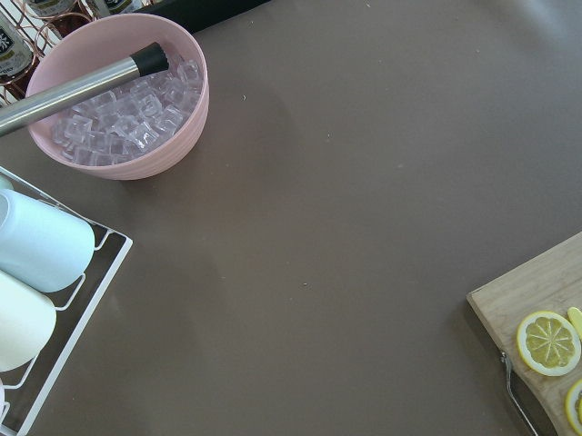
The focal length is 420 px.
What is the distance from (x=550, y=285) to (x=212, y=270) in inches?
13.75

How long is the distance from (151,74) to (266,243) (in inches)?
9.29

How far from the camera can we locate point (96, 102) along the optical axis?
476 millimetres

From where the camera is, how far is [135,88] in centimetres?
48.3

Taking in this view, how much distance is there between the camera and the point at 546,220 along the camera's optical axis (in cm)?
45.8

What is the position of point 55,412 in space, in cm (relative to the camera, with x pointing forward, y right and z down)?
(43.2, -24.2, 19.8)

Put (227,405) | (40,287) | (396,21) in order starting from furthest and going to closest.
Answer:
(396,21) → (227,405) → (40,287)

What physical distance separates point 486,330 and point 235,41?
472 millimetres

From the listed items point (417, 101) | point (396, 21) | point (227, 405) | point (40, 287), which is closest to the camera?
point (40, 287)

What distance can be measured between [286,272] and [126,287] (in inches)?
7.06

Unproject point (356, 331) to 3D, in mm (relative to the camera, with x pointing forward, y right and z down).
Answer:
(435, 66, 114)

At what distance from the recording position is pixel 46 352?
0.45 m

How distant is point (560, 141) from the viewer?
0.49m

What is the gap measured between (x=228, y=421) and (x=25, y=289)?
0.22 meters

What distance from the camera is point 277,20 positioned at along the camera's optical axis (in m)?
0.58

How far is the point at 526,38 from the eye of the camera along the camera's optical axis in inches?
21.26

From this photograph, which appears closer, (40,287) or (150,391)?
(40,287)

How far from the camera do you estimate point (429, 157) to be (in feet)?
1.62

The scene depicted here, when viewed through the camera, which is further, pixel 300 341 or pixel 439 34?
pixel 439 34

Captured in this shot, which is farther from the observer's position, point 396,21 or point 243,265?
point 396,21

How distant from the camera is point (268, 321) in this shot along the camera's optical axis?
0.45 metres

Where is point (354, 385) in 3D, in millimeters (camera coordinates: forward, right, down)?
(417, 62, 163)

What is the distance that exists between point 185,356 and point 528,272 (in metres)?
0.36
